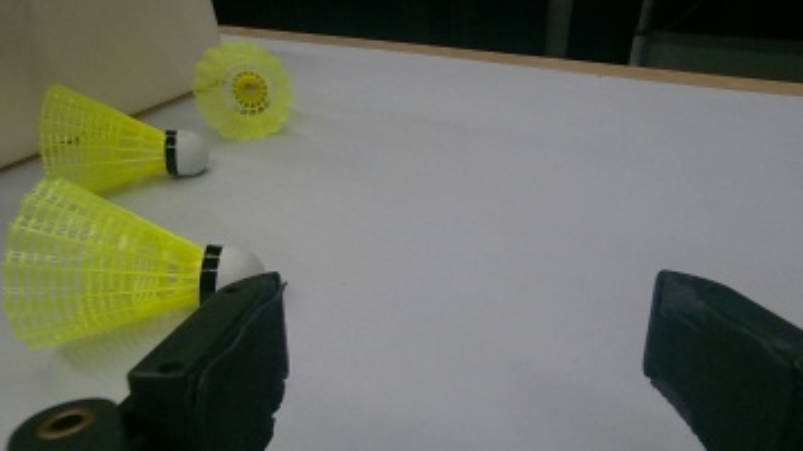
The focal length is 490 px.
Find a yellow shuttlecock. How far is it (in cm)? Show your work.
Pixel: (241, 79)
Edges: (194, 90), (290, 90)
Size in pixels = 290 - 194 = 96 px
Real size ~ 6.3 cm
Depth = focal length * real size / size in pixels = 490 * 6.3 / 96 = 32.2 cm
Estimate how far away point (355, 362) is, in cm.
18.0
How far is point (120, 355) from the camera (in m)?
0.187
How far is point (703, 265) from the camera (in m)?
0.214
